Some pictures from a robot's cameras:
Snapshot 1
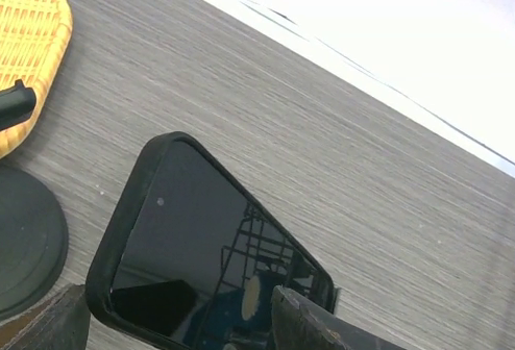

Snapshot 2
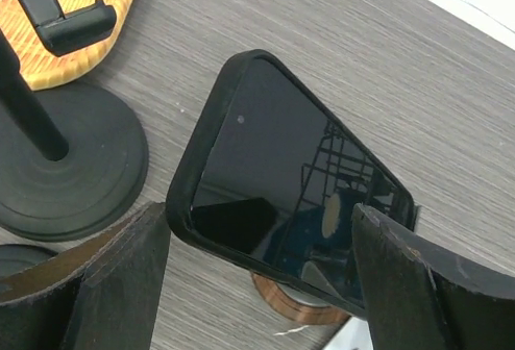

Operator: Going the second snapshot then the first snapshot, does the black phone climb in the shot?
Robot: No
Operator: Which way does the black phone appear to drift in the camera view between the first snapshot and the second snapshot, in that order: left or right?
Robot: Right
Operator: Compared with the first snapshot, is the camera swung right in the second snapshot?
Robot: No
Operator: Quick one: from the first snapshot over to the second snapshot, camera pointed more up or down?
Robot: Down
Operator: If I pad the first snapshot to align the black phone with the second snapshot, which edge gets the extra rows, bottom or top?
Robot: Bottom
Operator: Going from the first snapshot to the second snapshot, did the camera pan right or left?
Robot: Left
